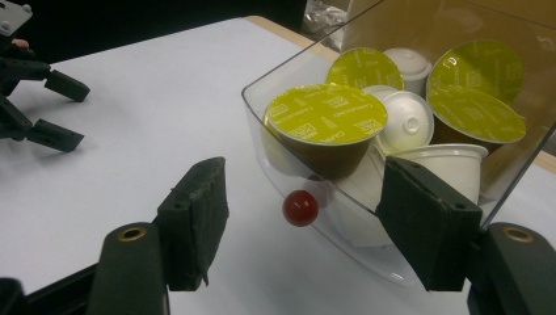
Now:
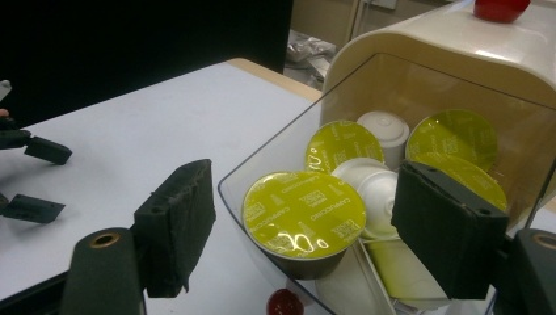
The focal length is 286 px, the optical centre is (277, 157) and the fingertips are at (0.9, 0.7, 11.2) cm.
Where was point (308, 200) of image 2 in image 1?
[331, 103]
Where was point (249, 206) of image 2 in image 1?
[273, 106]
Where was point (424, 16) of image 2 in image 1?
out of view
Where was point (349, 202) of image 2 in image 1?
[371, 107]
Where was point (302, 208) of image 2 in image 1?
[325, 108]
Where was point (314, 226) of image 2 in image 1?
[336, 121]
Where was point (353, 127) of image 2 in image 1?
[376, 56]
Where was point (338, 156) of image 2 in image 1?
[359, 82]
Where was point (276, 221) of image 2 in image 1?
[299, 116]
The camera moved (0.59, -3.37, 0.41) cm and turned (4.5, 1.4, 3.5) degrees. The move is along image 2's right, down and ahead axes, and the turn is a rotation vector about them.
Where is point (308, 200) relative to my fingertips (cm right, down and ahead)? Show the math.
Same point in image 1: (331, 103)
Lens distortion: small
Without the rotation = (331, 103) rotated by (-4.5, -1.4, -3.5) degrees = (321, 123)
Shift in y = 123 − 200 = -77 px
Pixels from centre = 123 − 157 = -34 px
Depth = (focal length × move down − pixels from centre × move ahead) / shift = (286 × (-3.37) − (-34) × 0.41) / (-77) = (-963.82 − (-13.94)) / (-77) = -949.88 / (-77) = 12.3 cm
Right of the camera = (x − centre x) × depth / focal length = (308 − 277) × 12.3 / 286 = 1.3 cm
Down from the camera = (y − centre y) × depth / focal length = (200 − 157) × 12.3 / 286 = 1.8 cm
Offset = (right, down, depth) − fingertips = (1.3, 1.8, 12.3) − (0.9, 0.7, 11.2) = (0.4, 1.1, 1.1) cm
Between the fingers? maybe
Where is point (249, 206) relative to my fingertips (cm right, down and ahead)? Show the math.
Same point in image 1: (273, 106)
Lens distortion: small
Without the rotation = (273, 106) rotated by (-4.5, -1.4, -3.5) degrees = (264, 129)
Shift in y = 129 − 206 = -77 px
Pixels from centre = 129 − 157 = -28 px
Depth = (focal length × move down − pixels from centre × move ahead) / shift = (286 × (-3.37) − (-28) × 0.41) / (-77) = (-963.82 − (-11.48)) / (-77) = -952.34 / (-77) = 12.4 cm
Right of the camera = (x − centre x) × depth / focal length = (249 − 277) × 12.4 / 286 = -1.2 cm
Down from the camera = (y − centre y) × depth / focal length = (206 − 157) × 12.4 / 286 = 2.1 cm
Offset = (right, down, depth) − fingertips = (-1.2, 2.1, 12.4) − (0.9, 0.7, 11.2) = (-2.1, 1.4, 1.2) cm
Between the fingers? maybe
